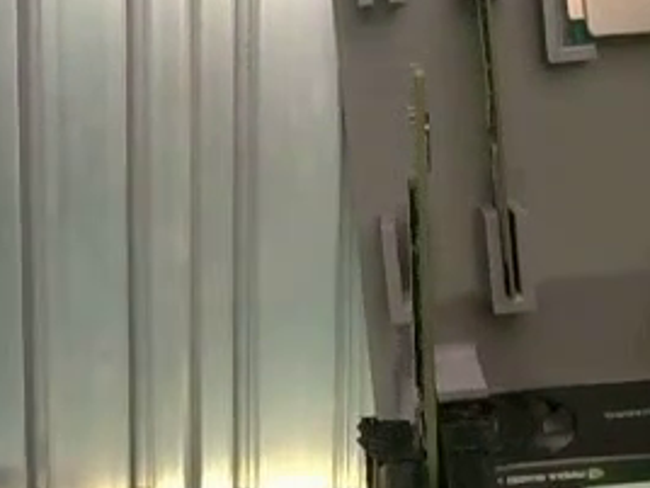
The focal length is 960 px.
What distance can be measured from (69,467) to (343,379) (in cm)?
11.1

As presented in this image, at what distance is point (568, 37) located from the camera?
12.84 inches

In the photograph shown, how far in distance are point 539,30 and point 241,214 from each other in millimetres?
129

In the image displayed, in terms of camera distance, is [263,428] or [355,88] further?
[263,428]

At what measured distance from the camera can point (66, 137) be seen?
35.8 centimetres

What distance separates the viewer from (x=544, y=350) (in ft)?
1.16

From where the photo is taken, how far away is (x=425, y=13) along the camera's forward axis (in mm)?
337

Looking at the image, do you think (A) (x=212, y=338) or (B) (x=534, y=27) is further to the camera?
(A) (x=212, y=338)

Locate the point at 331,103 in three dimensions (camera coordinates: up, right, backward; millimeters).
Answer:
(52, 2, -351)

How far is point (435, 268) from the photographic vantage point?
0.35 m

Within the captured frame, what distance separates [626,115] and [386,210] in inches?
3.71

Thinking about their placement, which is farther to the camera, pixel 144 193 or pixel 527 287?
pixel 144 193

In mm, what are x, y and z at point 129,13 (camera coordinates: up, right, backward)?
(85, -71, -349)

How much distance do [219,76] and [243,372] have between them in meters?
0.11

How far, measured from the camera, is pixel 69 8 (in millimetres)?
350

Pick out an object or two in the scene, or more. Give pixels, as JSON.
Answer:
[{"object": "ram", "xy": [420, 268]}]

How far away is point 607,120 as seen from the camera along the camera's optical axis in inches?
13.40

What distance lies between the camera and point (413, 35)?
338 mm
